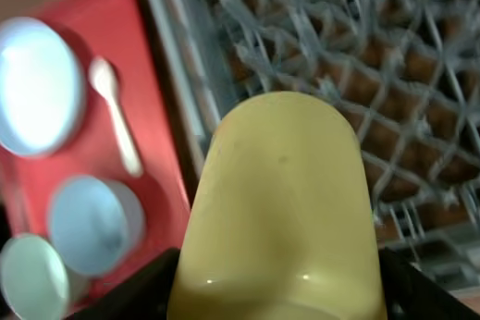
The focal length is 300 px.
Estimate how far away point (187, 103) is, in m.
0.249
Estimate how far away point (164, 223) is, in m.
0.374
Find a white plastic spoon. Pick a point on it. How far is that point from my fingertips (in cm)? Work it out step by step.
Where the fingertips would meet: at (277, 262), depth ~ 9.5 cm
White plastic spoon: at (103, 79), depth ~ 38.7 cm
Ahead = object depth - fingertip depth = 38.7 - 9.5 = 29.2 cm
Right of the fingertips ~ -22.7 cm
Down from the fingertips ~ -13.0 cm
Distance = sqrt(ahead**2 + right**2 + down**2) = sqrt(29.2**2 + (-22.7)**2 + (-13.0)**2) = 39.2 cm
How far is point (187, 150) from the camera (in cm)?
36.3
